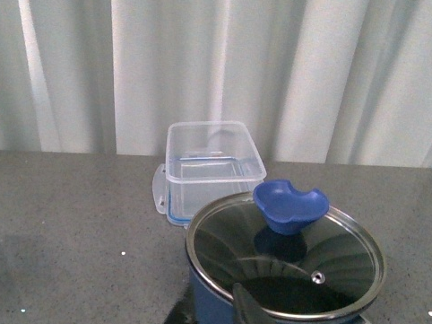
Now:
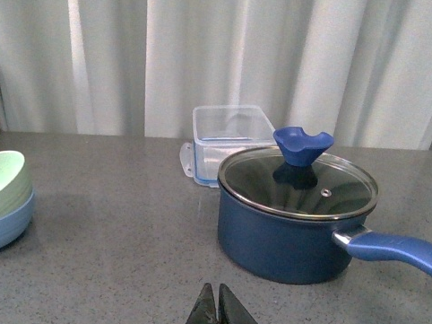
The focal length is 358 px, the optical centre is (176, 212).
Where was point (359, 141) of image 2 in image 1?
[357, 156]
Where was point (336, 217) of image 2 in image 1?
[331, 316]
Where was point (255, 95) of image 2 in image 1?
[240, 108]
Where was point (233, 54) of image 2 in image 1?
[214, 62]
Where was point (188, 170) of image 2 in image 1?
[161, 205]
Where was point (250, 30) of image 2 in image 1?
[232, 35]
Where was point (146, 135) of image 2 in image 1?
[118, 152]
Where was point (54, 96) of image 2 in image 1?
[12, 109]
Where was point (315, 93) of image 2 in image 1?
[307, 106]
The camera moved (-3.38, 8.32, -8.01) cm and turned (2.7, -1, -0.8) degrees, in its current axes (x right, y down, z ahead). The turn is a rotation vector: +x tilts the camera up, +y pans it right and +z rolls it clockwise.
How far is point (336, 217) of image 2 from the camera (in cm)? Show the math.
Same point in image 1: (331, 316)
Lens distortion: small
Without the rotation = (331, 316) rotated by (-2.7, 1, 0.8) degrees = (339, 338)
Disparity in y = 338 - 217 = 121 px
Pixels from centre = 338 - 212 = 126 px
Depth = (focal length * move down - pixels from centre * move ahead) / disparity = (358 * 8.32 - 126 * (-8.01)) / 121 = (2978.56 - (-1009.26)) / 121 = 3987.82 / 121 = 33.0 cm
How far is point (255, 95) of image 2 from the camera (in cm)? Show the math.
Same point in image 1: (240, 108)
Lens distortion: small
Without the rotation = (240, 108) rotated by (-2.7, 1, 0.8) degrees = (247, 127)
Disparity in y = 127 - 95 = 32 px
Pixels from centre = 127 - 212 = -85 px
Depth = (focal length * move down - pixels from centre * move ahead) / disparity = (358 * 8.32 - (-85) * (-8.01)) / 32 = (2978.56 - 680.85) / 32 = 2297.71 / 32 = 71.8 cm
